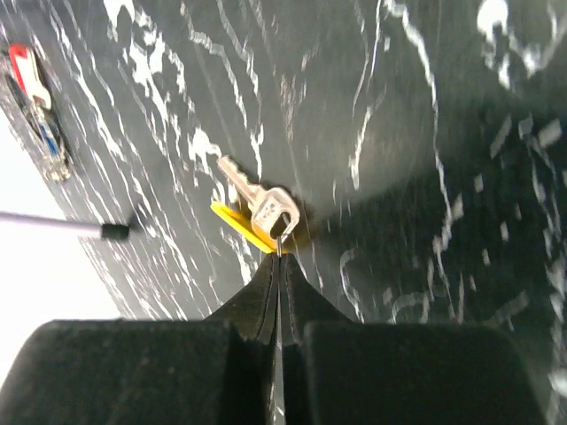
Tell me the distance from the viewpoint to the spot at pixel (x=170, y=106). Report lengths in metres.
0.180 m.
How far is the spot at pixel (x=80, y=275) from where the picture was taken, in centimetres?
67.3 cm.
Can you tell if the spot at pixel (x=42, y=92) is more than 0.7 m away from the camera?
No.
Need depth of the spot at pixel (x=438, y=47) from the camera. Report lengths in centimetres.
8.2 cm.
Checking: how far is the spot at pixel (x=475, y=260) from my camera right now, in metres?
0.102 m.
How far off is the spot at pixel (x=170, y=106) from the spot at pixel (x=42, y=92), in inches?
8.6 in.
